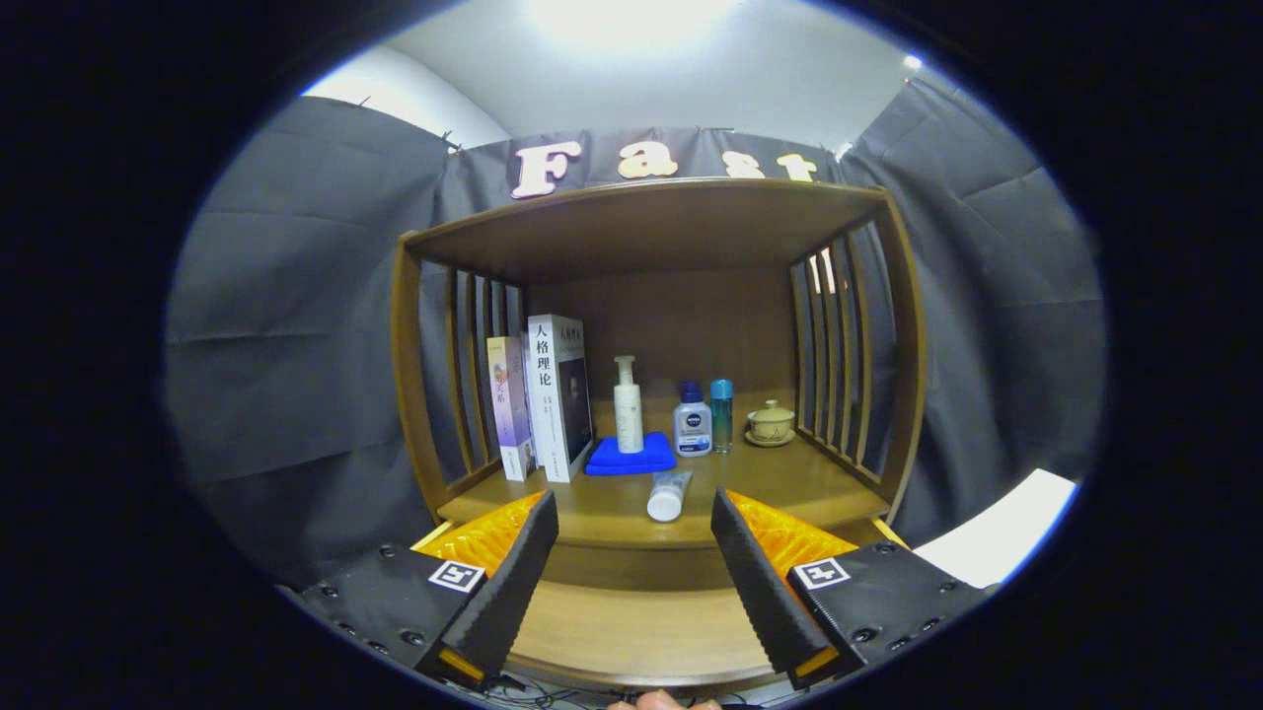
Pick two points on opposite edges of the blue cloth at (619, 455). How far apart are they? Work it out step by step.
Physical size ≈ 12.7 cm
Endpoints: (589, 459), (671, 449)
Apparent size = √((671 - 589)² + (459 - 449)²) = 83 px
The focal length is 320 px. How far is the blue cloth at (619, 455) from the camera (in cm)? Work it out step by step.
Distance = focal length · physical size / apparent size = 320 · 12.7 / 83 = 49.0 cm
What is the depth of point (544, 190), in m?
0.97
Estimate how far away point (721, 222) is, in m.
0.33
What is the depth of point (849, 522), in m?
0.25
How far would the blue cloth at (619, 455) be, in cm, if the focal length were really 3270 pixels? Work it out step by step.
Distance = focal length · physical size / apparent size = 3270 · 12.7 / 83 = 500.3 cm
